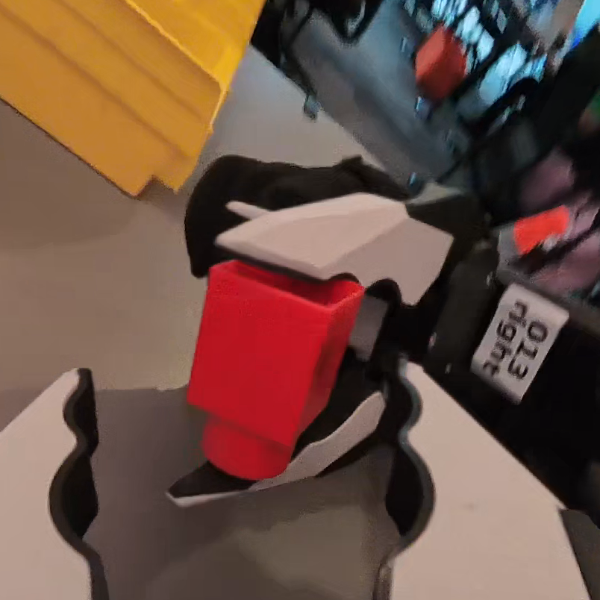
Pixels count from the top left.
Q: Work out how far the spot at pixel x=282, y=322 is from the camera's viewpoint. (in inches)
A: 5.6in
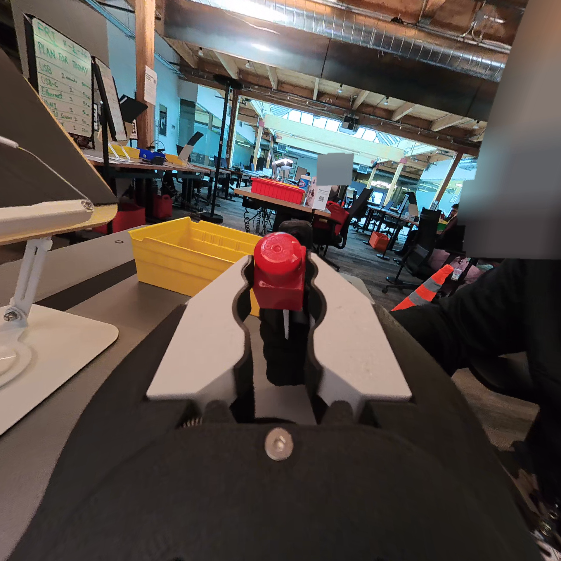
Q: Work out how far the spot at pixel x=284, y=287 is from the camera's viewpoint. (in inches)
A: 5.4in
